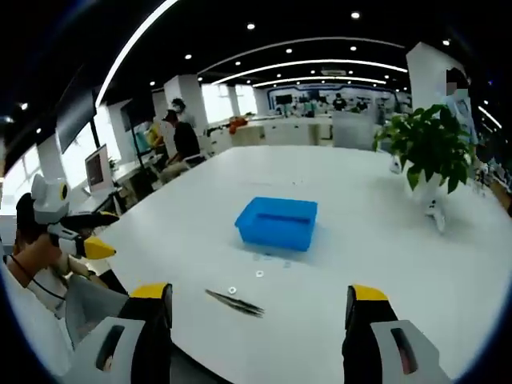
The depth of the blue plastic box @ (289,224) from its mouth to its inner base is 1.9 inches.
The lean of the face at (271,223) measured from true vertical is 87°.
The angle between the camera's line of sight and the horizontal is 27°.
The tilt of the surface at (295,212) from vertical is 11°.
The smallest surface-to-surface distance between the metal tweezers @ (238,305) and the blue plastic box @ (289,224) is 5.2 inches.
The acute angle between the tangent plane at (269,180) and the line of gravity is 90°.
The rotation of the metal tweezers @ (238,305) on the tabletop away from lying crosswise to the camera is 23°.
